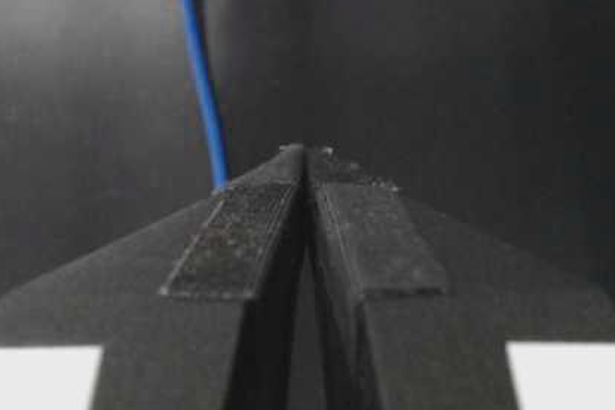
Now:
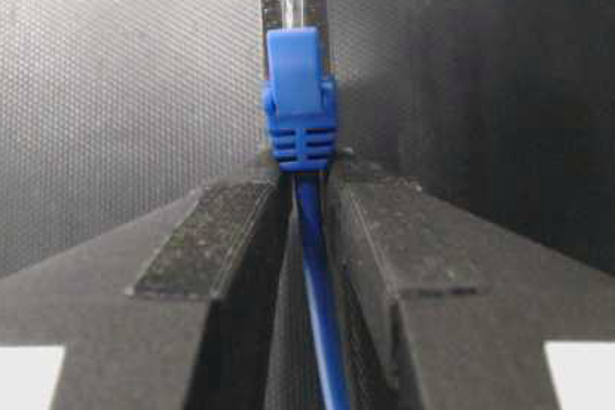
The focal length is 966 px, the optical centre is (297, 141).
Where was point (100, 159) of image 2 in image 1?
out of view
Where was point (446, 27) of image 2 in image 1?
out of view
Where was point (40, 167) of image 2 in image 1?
out of view
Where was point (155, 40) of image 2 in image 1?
out of view
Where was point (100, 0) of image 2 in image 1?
out of view
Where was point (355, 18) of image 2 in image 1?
out of view
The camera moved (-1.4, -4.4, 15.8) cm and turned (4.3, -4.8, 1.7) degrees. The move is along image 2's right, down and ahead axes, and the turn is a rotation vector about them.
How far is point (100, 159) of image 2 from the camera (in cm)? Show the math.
Same point in image 1: out of view, so can't triangulate
Depth by eye ≈ 18.5 cm
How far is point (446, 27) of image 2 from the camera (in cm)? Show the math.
Same point in image 1: out of view, so can't triangulate
Depth by eye ≈ 18.1 cm
